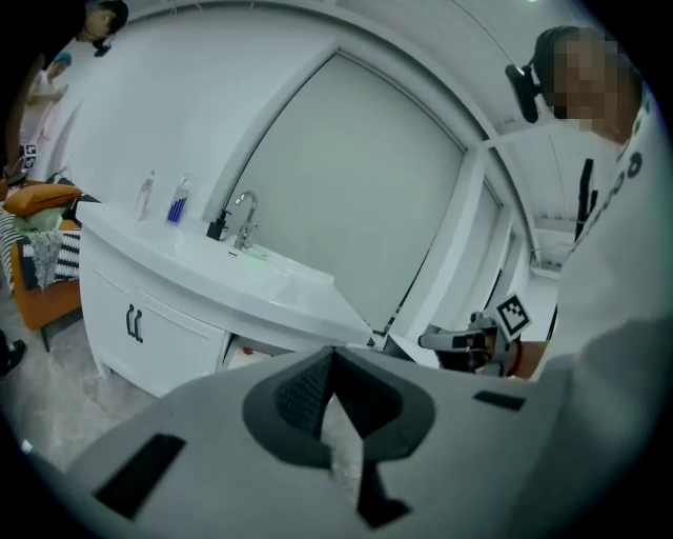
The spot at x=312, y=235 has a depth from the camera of 99.1 cm.
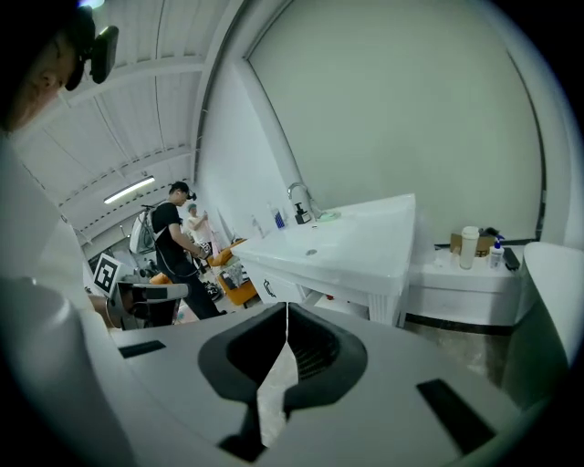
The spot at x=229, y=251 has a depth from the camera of 178.6 cm.
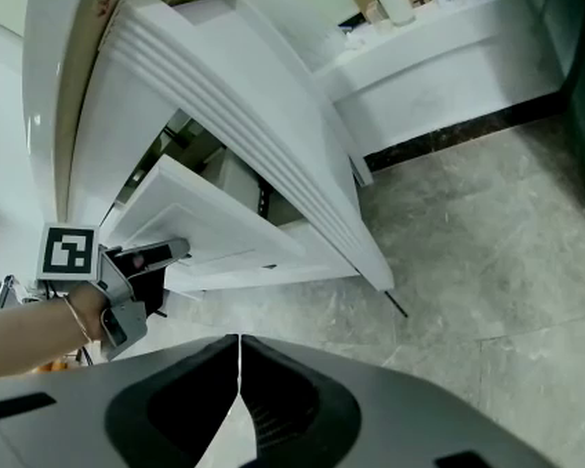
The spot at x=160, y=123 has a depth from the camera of 16.3 cm.
